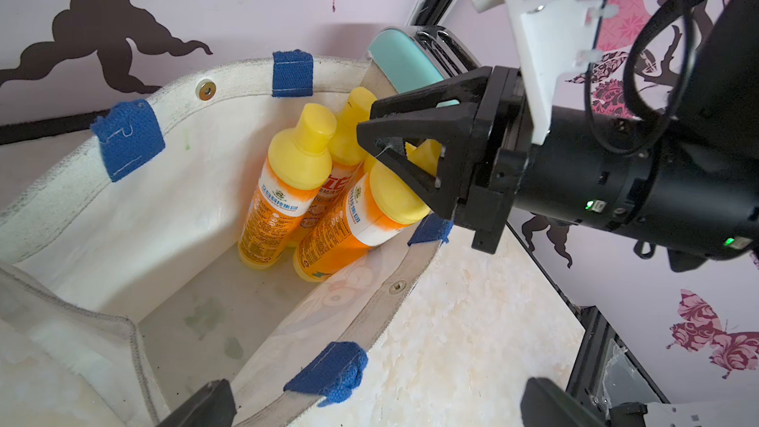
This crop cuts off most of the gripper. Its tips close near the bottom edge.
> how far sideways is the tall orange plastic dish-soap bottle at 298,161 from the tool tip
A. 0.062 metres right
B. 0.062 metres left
B
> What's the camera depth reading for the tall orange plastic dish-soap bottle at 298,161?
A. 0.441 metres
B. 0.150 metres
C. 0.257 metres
C
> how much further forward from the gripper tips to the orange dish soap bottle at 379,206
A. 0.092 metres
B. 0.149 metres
B
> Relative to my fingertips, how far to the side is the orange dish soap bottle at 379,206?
0.004 metres right
